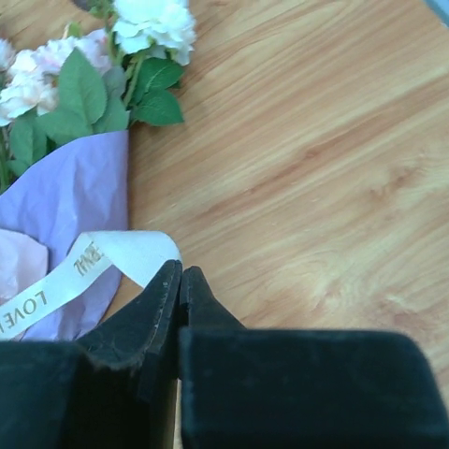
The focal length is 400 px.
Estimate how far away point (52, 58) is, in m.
0.316
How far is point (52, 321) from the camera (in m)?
0.281
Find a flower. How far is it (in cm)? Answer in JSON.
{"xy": [156, 21], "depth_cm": 31.6}
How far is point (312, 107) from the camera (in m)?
0.338
